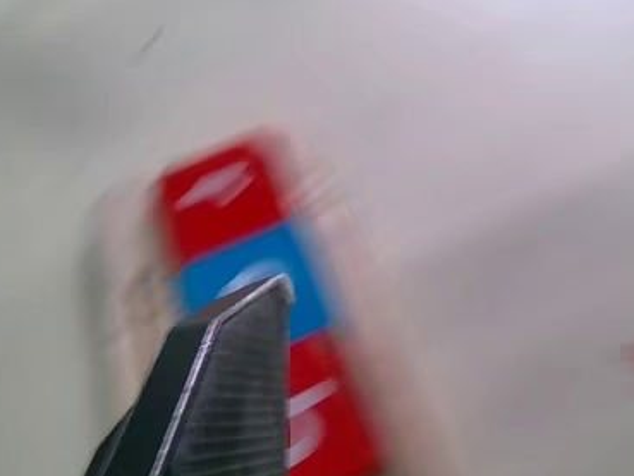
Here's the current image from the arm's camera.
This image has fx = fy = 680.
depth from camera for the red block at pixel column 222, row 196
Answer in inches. 6.1 in or so.
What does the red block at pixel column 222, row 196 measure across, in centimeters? Just about 2.9 cm.
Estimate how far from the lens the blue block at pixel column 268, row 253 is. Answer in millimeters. Somewhere near 146 mm.
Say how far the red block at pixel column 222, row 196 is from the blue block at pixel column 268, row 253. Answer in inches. 0.8 in
